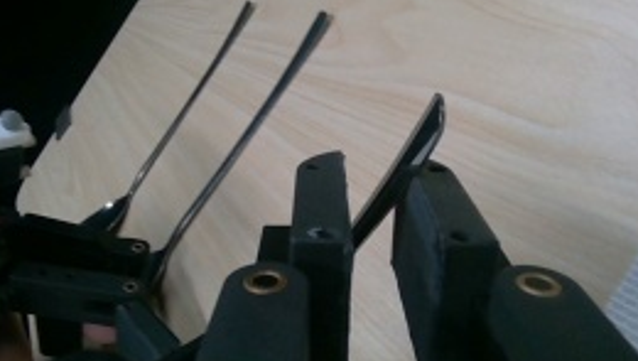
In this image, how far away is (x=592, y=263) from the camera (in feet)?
0.39

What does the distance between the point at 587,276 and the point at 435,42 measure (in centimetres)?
9.8

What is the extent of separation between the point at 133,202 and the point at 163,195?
0.03m

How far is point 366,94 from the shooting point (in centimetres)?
20.0

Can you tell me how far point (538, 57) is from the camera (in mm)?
153

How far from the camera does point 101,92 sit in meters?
0.45

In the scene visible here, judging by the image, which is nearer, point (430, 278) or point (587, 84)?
point (430, 278)

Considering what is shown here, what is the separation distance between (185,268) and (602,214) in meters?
0.17

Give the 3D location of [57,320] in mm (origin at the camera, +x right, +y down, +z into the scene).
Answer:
(-102, 54, 209)

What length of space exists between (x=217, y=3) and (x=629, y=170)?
0.29 metres

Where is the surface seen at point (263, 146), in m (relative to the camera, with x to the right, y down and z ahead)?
(-0.024, -0.015, 0.235)

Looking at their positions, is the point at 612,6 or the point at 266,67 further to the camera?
the point at 266,67

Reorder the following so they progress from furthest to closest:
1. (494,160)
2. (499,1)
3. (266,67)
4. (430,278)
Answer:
(266,67) → (499,1) → (494,160) → (430,278)

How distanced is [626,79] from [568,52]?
0.065ft

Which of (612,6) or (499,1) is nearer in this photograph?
(612,6)

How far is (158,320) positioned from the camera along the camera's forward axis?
20.1 cm

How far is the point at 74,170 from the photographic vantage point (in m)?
0.41

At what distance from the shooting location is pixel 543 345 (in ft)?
0.19

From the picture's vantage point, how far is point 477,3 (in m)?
0.18

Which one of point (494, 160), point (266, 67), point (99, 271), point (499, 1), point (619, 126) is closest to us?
point (619, 126)

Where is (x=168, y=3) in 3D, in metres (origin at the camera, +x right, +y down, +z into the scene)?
(-0.124, -0.145, 0.430)

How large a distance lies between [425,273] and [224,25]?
0.28m

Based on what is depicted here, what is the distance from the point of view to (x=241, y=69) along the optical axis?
282mm
